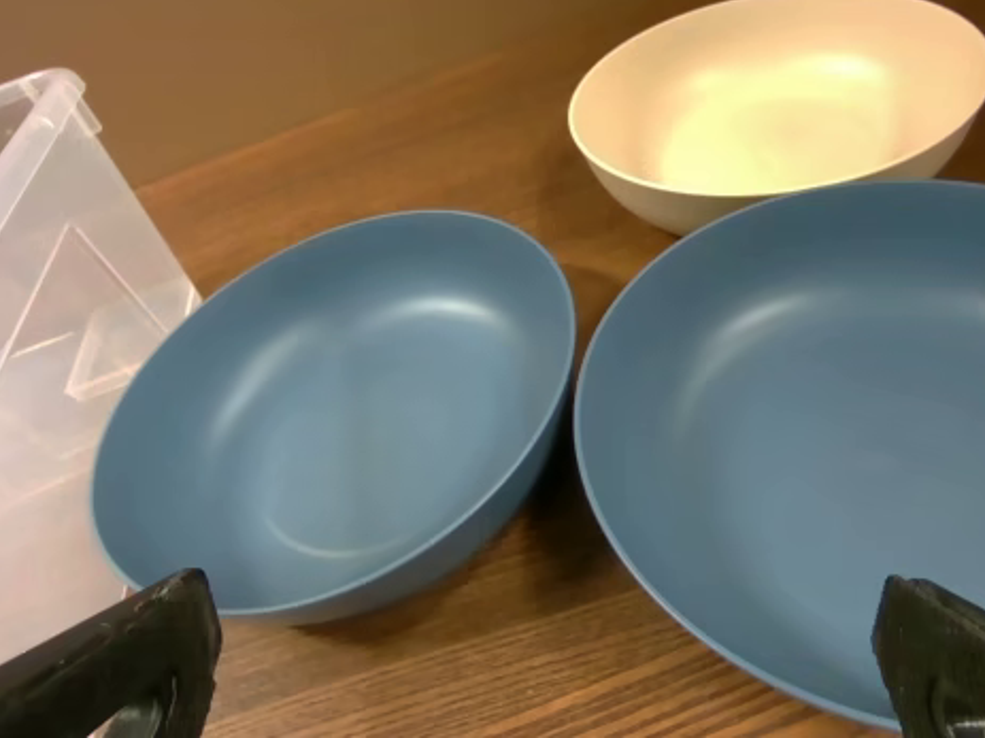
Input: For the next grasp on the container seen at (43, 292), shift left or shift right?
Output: Left.
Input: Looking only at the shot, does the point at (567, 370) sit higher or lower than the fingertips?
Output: Higher.
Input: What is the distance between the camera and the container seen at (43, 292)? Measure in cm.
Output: 27.9cm.
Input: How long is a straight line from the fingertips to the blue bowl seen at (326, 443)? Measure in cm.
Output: 24.1cm.
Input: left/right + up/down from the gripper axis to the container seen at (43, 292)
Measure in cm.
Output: 21.3cm to the left and 2.2cm down.
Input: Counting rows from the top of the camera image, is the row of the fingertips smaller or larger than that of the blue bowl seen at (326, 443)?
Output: Larger.
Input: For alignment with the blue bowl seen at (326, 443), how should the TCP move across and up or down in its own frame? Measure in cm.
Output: 10.8cm to the left and 9.5cm down.
